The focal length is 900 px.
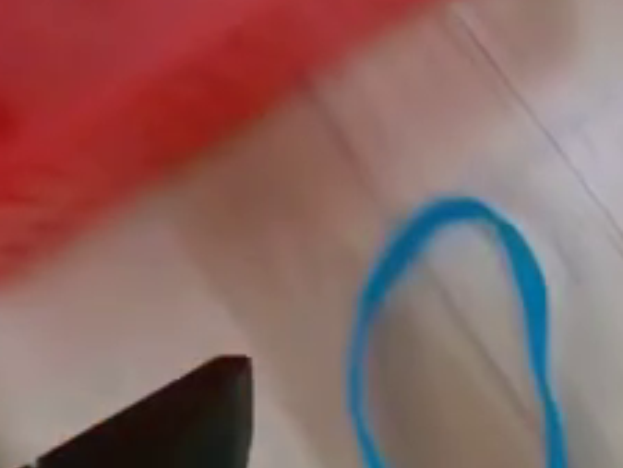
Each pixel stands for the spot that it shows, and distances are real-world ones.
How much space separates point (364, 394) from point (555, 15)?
0.250 ft

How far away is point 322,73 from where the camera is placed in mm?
168

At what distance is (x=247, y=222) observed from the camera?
166 mm

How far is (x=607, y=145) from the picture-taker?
0.15 meters

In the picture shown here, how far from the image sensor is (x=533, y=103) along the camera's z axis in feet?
0.52

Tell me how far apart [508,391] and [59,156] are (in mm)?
83

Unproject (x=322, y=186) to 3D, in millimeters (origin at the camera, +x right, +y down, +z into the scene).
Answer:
(3, -8, 165)

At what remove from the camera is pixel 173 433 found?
3.29 inches

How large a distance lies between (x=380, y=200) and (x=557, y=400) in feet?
0.15

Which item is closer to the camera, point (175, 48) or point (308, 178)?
point (175, 48)

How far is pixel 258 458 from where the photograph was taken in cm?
15.9

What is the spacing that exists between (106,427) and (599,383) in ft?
0.30

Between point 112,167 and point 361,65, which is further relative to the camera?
point 361,65

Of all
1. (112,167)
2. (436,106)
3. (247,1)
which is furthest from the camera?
(436,106)

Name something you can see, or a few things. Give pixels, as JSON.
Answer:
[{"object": "blue band", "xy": [466, 438]}]

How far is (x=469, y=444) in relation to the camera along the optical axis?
15.2 cm

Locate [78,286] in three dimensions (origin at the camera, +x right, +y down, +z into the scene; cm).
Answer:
(-4.2, 1.0, 17.1)

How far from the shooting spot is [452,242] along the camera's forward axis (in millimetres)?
158
